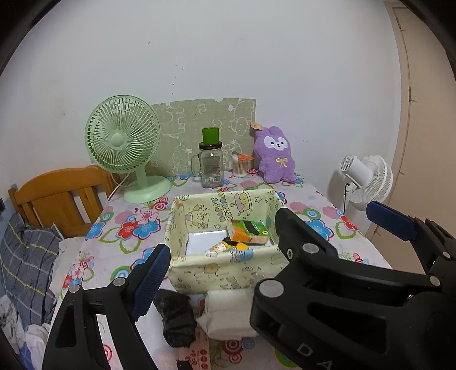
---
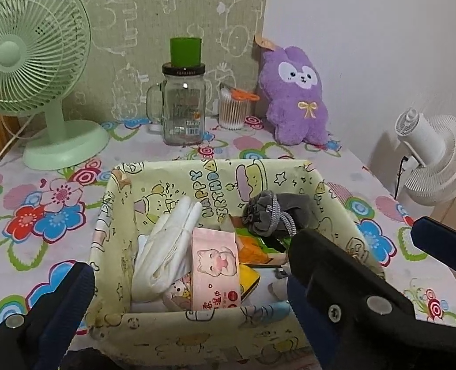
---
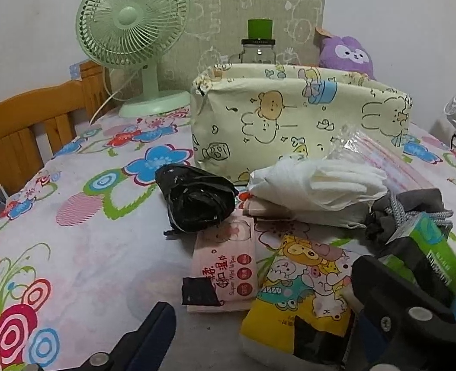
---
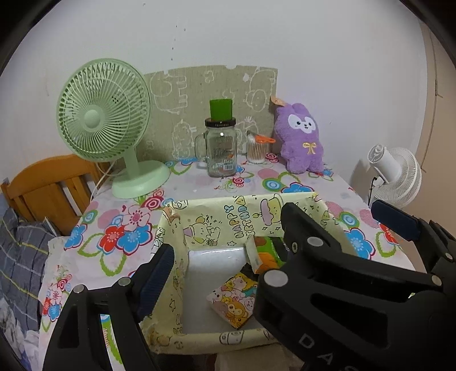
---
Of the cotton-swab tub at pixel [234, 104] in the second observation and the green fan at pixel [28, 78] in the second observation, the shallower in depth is the green fan.
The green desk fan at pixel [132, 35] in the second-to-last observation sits 40.0 cm from the camera.
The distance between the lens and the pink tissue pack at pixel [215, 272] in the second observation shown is 20.8 cm.
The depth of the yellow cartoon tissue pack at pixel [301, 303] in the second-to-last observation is 10.8 cm.
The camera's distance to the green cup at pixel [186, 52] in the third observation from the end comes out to 39.0 cm.
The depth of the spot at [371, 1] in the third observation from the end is 50.8 cm.
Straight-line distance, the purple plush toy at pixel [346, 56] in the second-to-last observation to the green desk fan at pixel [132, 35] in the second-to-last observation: 46.3 cm.
